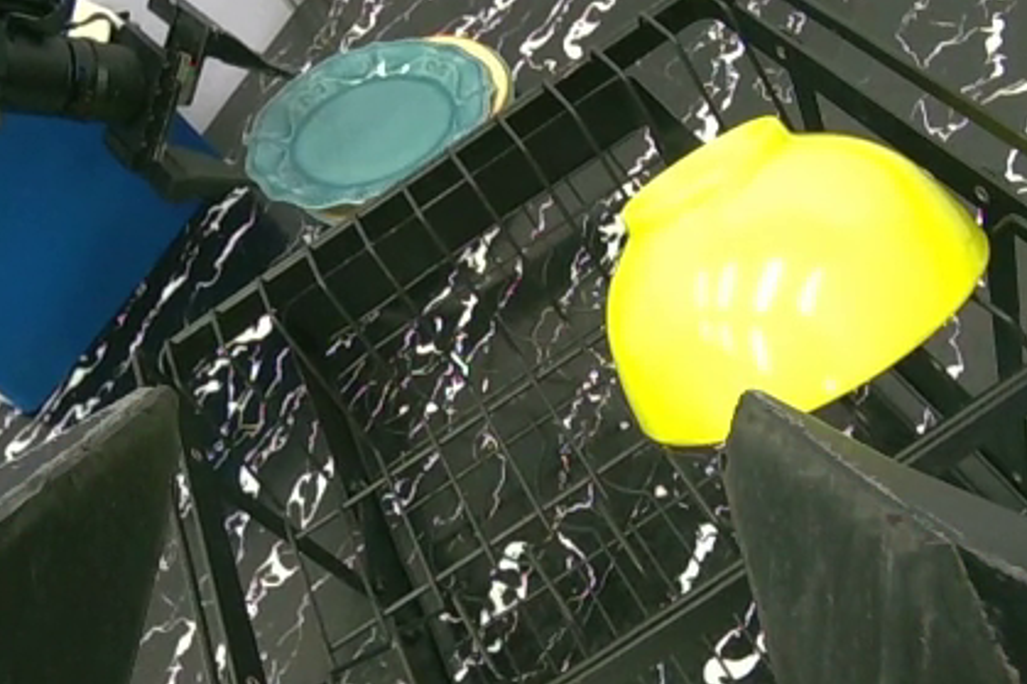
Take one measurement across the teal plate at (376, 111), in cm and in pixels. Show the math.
True size ≈ 19.9 cm
Opposite edges: (260, 188), (464, 52)
Apparent size = sqrt((464 - 260)^2 + (188 - 52)^2) = 245 px
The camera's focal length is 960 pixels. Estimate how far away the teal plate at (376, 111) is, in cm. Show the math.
Distance = focal length * true size / apparent size = 960 * 19.9 / 245 = 78.0 cm
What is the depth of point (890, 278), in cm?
23.5
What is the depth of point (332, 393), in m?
0.660
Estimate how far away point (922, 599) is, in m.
0.086
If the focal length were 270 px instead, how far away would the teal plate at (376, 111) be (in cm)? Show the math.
Distance = focal length * true size / apparent size = 270 * 19.9 / 245 = 21.9 cm
